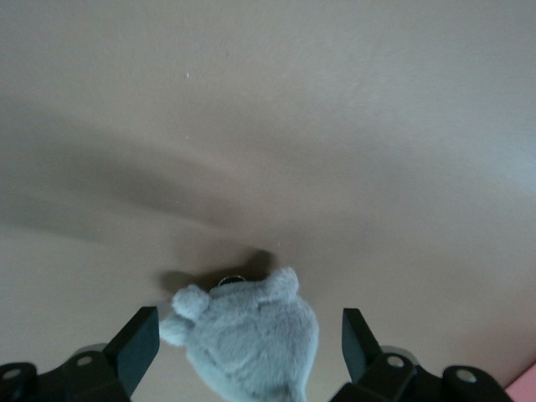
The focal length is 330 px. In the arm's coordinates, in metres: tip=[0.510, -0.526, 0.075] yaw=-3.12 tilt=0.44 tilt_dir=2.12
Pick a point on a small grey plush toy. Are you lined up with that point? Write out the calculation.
Small grey plush toy: at (248, 334)
Where the gripper would land: (230, 243)
Offset right in the picture ≈ 0.001 m
Offset up in the picture ≈ -0.036 m
Picture right, in the arm's axes = (cos(yaw), sin(yaw)) = (cos(-3.12), sin(-3.12)) = (-1.000, -0.022)
Picture up, in the arm's axes = (-sin(yaw), cos(yaw)) = (0.022, -1.000)
Move = offset right × picture right + offset up × picture up = 0.001 × (-1.000, -0.022) + (-0.036) × (0.022, -1.000) = (-0.002, 0.036) m
Goal = tip + move = (0.510, -0.526) + (-0.002, 0.036) = (0.508, -0.490) m
Distance to move = √((-0.002)² + 0.036²) = 0.036 m
Lined up (within 0.02 m)? 0.036 ≥ 0.02, so no
